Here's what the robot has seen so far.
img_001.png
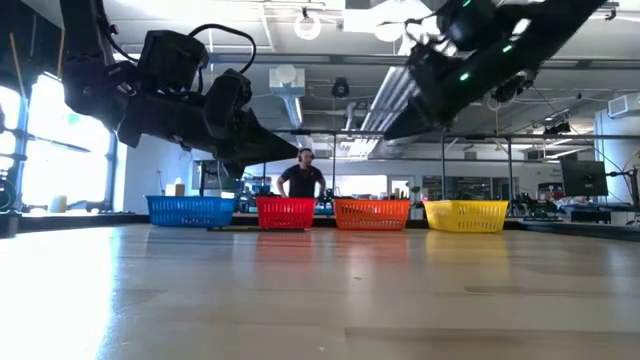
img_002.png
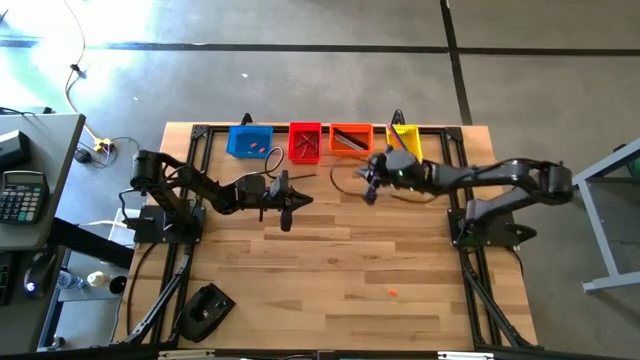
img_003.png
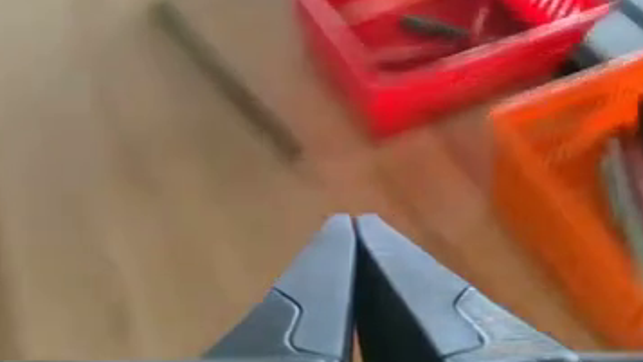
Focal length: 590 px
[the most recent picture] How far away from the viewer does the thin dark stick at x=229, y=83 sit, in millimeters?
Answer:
332 millimetres or so.
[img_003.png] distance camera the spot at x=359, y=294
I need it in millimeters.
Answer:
Roughly 89 millimetres from the viewpoint.
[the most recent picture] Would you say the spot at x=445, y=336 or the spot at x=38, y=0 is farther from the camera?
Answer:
The more distant is the spot at x=38, y=0.
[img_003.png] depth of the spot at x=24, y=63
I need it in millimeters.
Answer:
332 millimetres or so.
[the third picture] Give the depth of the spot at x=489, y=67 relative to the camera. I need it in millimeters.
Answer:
I'd say 294 millimetres.
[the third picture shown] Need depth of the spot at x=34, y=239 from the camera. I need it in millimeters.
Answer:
Estimated at 267 millimetres.
